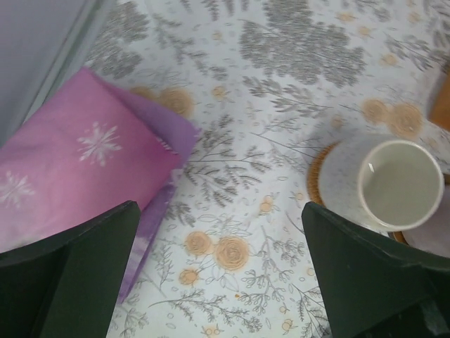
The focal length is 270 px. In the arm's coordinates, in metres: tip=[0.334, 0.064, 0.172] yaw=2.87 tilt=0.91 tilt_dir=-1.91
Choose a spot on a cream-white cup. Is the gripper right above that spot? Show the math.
Cream-white cup: at (399, 184)
Going straight down, the gripper lands at: (209, 193)
Gap right in the picture ≈ 0.190 m
Gap up in the picture ≈ 0.011 m
Picture right, in the arm's axes = (cos(yaw), sin(yaw)) = (cos(2.87), sin(2.87)) = (-0.963, 0.268)
Picture up, in the arm's axes = (-sin(yaw), cos(yaw)) = (-0.268, -0.963)
Move = gap right * picture right + gap up * picture up = 0.190 * (-0.963, 0.268) + 0.011 * (-0.268, -0.963) = (-0.186, 0.040) m
Target = tip + move = (0.334, 0.064) + (-0.186, 0.040) = (0.148, 0.104) m
Length of the move = sqrt((-0.186)^2 + 0.040^2) = 0.190 m
Lined up (within 0.02 m)? 0.190 >= 0.02, so no
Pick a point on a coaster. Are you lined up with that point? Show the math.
Coaster: at (314, 179)
Going straight down, the gripper lands at: (209, 193)
Gap right in the picture ≈ 0.121 m
Gap up in the picture ≈ 0.016 m
Picture right, in the arm's axes = (cos(yaw), sin(yaw)) = (cos(2.87), sin(2.87)) = (-0.963, 0.268)
Picture up, in the arm's axes = (-sin(yaw), cos(yaw)) = (-0.268, -0.963)
Move = gap right * picture right + gap up * picture up = 0.121 * (-0.963, 0.268) + 0.016 * (-0.268, -0.963) = (-0.121, 0.017) m
Target = tip + move = (0.334, 0.064) + (-0.121, 0.017) = (0.213, 0.081) m
Length of the move = sqrt((-0.121)^2 + 0.017^2) = 0.122 m
Lined up (within 0.02 m)? 0.122 >= 0.02, so no
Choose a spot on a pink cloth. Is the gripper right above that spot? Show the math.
Pink cloth: at (67, 162)
Going straight down, the gripper lands at: (209, 193)
Gap right in the picture ≈ -0.135 m
Gap up in the picture ≈ 0.031 m
Picture right, in the arm's axes = (cos(yaw), sin(yaw)) = (cos(2.87), sin(2.87)) = (-0.963, 0.268)
Picture up, in the arm's axes = (-sin(yaw), cos(yaw)) = (-0.268, -0.963)
Move = gap right * picture right + gap up * picture up = -0.135 * (-0.963, 0.268) + 0.031 * (-0.268, -0.963) = (0.122, -0.066) m
Target = tip + move = (0.334, 0.064) + (0.122, -0.066) = (0.456, -0.002) m
Length of the move = sqrt(0.122^2 + (-0.066)^2) = 0.139 m
Lined up (within 0.02 m)? 0.139 >= 0.02, so no
